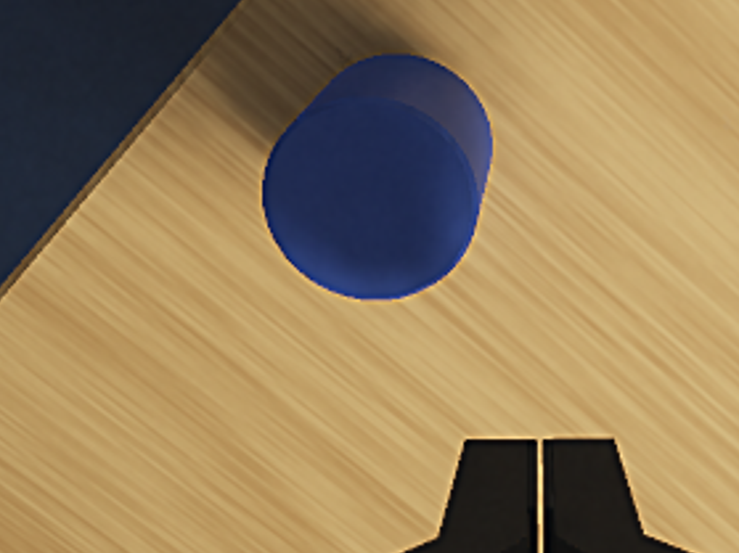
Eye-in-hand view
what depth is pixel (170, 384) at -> Around 244 millimeters.
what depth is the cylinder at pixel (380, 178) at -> Around 179 millimeters.
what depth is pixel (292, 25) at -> Around 207 millimeters.
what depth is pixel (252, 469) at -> Around 249 millimeters.
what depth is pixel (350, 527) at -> Around 251 millimeters.
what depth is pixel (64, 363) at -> Around 246 millimeters.
